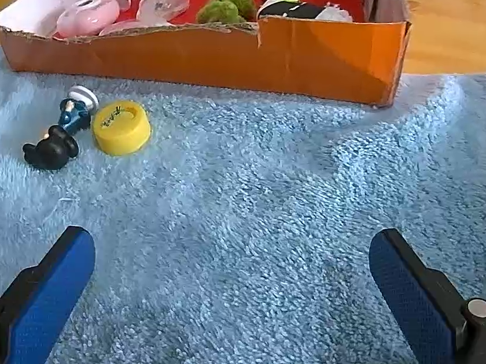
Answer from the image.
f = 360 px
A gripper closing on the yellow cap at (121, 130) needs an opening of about 0.03 m.
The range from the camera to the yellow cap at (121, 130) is 0.17 m.
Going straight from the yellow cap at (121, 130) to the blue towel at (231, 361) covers 0.11 m.
